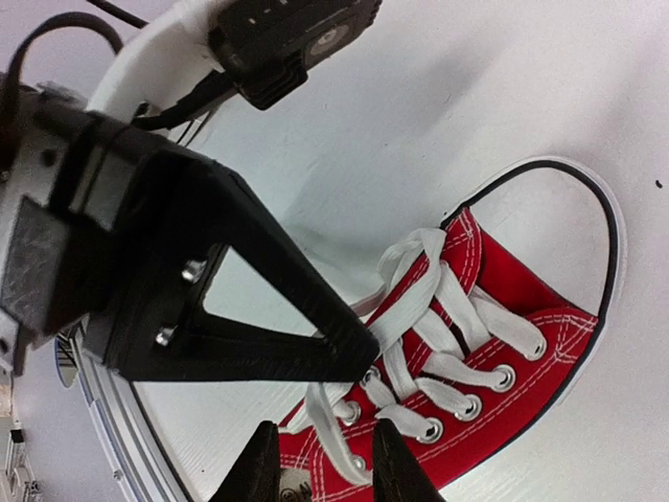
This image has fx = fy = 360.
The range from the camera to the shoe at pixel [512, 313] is 4.5 inches.
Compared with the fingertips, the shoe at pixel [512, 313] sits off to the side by 2.5 inches to the right.
